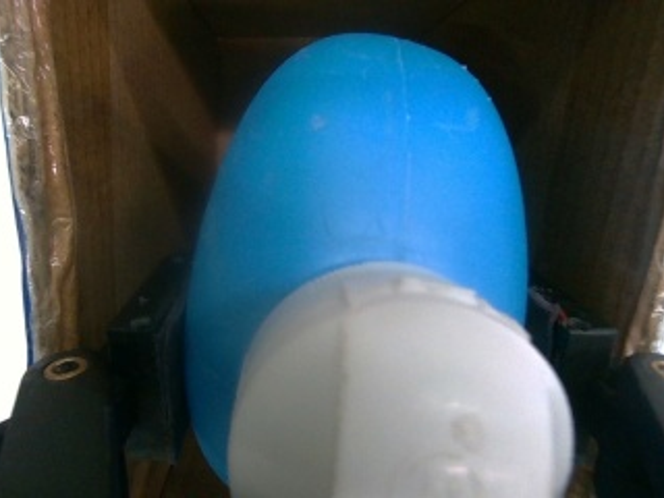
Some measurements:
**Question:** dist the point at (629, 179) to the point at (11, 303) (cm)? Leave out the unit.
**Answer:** 25.8

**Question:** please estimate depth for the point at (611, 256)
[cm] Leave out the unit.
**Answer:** 7.1

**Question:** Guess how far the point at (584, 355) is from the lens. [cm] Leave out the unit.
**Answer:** 7.2

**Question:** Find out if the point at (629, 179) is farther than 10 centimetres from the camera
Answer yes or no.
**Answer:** No

